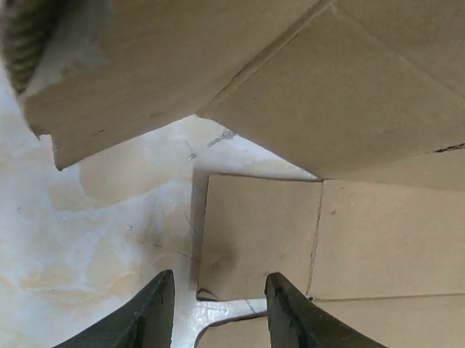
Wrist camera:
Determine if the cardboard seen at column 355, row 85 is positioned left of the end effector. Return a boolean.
False
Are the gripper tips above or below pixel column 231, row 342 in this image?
Above
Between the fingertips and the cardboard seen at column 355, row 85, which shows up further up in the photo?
The cardboard seen at column 355, row 85
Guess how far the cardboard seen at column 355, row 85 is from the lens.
106 mm
